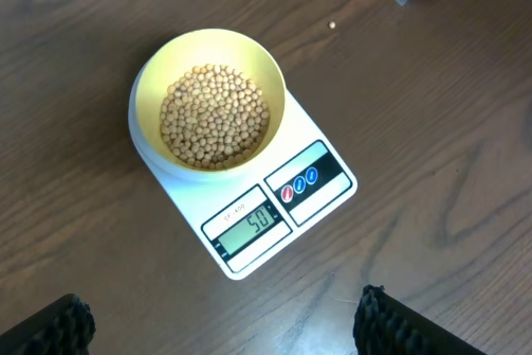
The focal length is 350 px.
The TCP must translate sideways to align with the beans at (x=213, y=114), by 9 millimeters to the left.
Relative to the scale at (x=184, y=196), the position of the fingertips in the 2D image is lower.
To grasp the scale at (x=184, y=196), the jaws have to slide left.
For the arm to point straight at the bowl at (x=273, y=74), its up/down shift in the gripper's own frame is 34 millimeters up.
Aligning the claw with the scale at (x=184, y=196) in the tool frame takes 36 millimeters to the left and 71 millimeters down.
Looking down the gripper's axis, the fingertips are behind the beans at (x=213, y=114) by 232 millimeters.
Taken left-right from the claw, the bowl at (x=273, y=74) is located 41 millimeters to the right.
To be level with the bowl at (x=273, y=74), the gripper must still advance 222 millimeters.
